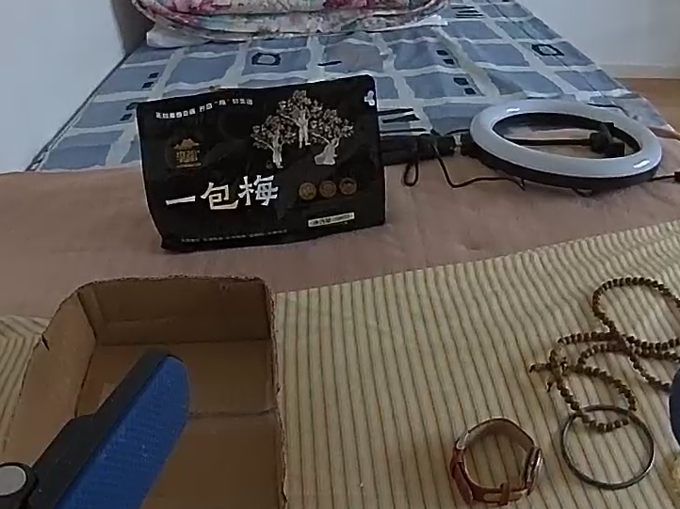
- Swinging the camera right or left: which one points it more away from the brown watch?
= left
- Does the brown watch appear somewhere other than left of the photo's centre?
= yes
